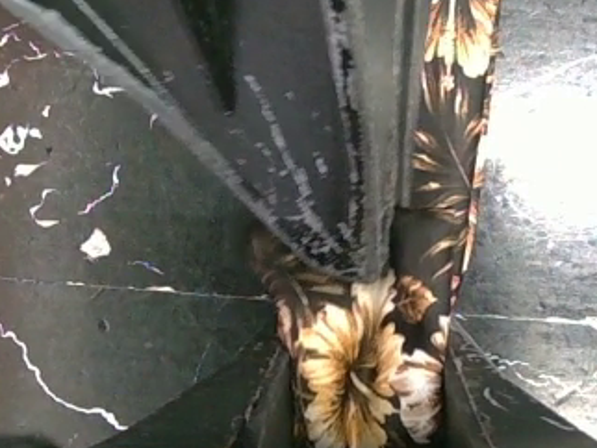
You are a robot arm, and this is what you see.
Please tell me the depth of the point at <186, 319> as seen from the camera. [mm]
161
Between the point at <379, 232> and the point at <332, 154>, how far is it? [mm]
16
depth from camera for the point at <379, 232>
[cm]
10.9
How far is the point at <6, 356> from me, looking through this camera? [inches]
6.7
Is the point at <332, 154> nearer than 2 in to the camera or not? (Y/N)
N
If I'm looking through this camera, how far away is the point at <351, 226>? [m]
0.110
